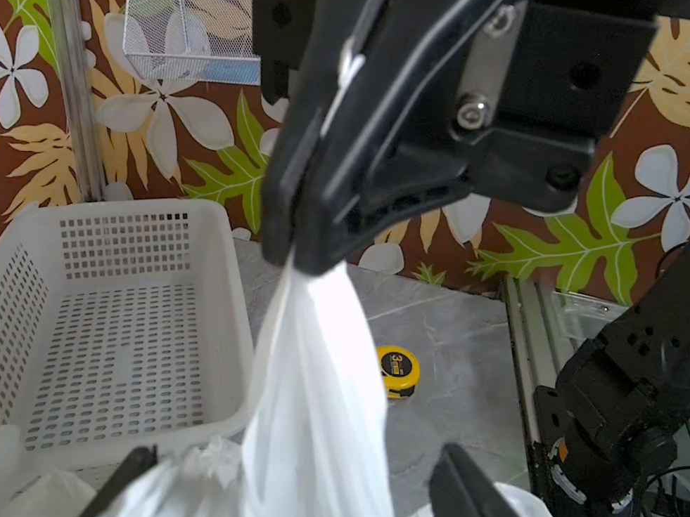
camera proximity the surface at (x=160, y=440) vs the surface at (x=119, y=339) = surface at (x=160, y=440)
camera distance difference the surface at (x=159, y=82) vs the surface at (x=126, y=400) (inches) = 8.3
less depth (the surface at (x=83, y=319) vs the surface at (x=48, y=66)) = surface at (x=83, y=319)
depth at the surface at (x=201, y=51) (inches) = 25.9
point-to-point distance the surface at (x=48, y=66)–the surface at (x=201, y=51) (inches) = 10.0
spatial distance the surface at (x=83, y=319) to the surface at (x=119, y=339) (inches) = 2.4
